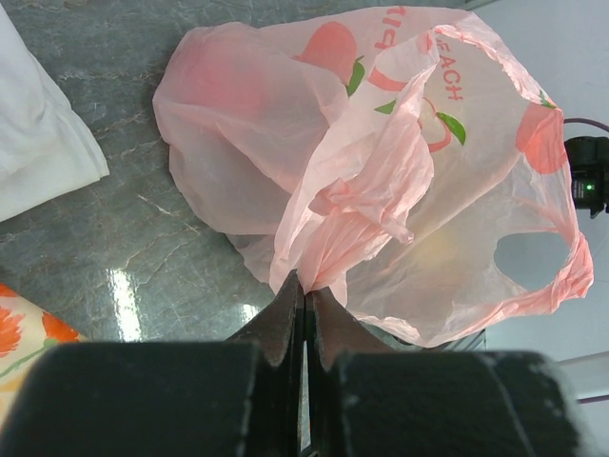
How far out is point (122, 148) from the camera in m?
0.30

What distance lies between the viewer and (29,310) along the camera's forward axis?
0.22 meters

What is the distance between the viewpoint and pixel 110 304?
0.29 metres

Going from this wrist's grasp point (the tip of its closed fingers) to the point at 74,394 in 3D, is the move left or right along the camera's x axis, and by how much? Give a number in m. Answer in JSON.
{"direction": "left", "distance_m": 0.018}

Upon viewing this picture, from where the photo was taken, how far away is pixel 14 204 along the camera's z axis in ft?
0.78

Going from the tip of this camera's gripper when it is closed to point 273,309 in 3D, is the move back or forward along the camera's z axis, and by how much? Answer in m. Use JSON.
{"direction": "back", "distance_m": 0.049}

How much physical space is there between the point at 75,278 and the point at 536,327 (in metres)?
0.92

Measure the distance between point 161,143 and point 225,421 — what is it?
1.071 feet

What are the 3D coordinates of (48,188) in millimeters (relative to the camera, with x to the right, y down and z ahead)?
(-179, -29, 252)

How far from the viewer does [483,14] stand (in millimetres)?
816

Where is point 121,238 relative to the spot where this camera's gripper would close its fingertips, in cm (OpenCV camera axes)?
(-15.0, -1.2, 14.8)

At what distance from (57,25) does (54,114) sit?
68mm

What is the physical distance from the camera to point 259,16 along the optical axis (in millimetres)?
392

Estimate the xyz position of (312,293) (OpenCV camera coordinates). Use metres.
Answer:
(0.001, 0.021, 0.121)

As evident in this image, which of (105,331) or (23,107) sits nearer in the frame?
(23,107)

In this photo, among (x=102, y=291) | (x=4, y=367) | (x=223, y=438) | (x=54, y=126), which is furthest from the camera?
(x=102, y=291)

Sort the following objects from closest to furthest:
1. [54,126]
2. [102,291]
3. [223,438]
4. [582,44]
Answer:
[223,438]
[54,126]
[102,291]
[582,44]

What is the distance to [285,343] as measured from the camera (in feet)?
0.26

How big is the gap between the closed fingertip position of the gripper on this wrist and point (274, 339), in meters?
0.07

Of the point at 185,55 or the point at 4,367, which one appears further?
the point at 185,55

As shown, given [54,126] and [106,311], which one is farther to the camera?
[106,311]

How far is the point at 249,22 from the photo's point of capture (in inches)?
15.06

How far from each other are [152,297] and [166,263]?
0.03 metres

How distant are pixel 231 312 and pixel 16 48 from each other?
0.875ft

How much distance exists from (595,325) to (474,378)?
95.7 centimetres

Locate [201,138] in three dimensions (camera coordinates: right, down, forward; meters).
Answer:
(-0.085, -0.072, 0.293)

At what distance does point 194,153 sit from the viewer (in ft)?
0.99
